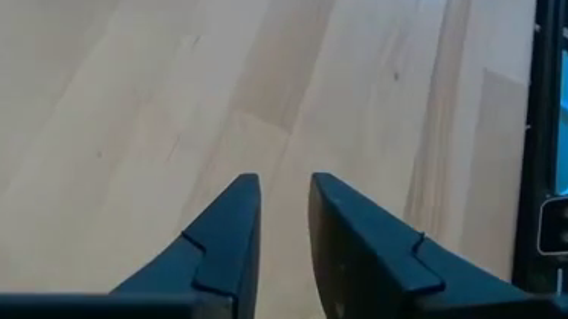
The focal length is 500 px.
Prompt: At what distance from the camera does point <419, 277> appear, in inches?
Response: Approximately 2.6 in

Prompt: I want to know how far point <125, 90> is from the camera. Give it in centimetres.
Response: Approximately 30.1 cm

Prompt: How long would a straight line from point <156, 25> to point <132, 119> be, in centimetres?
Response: Approximately 7.2 cm

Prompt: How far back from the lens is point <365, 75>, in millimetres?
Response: Approximately 379 mm

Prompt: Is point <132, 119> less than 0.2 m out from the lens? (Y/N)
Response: N

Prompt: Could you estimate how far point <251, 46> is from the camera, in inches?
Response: Approximately 13.7 in

